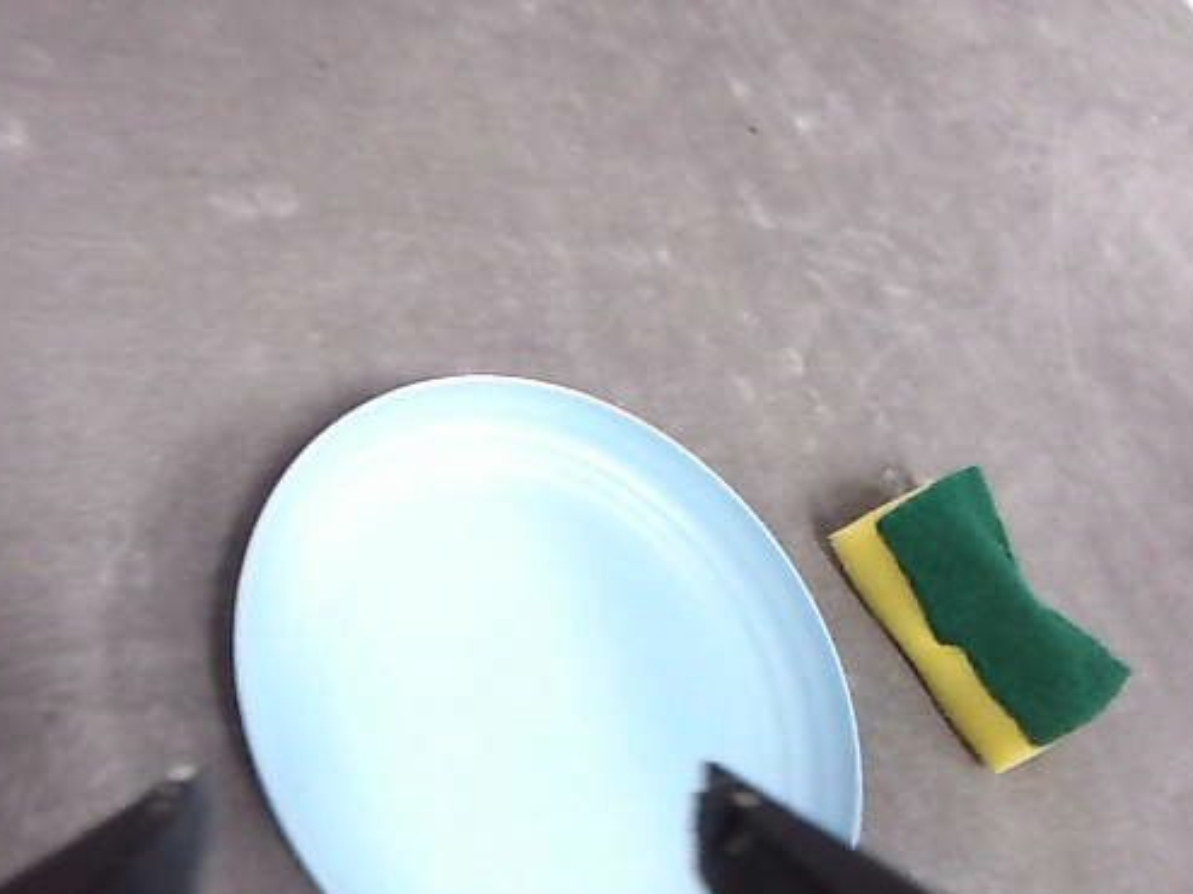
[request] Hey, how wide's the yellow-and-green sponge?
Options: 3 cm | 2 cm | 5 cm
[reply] 5 cm
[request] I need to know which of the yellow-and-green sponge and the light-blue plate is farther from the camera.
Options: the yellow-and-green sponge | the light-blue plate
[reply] the yellow-and-green sponge
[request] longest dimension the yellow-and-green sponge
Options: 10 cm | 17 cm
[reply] 10 cm
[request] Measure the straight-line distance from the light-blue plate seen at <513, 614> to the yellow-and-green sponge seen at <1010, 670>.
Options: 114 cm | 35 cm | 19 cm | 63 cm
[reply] 19 cm
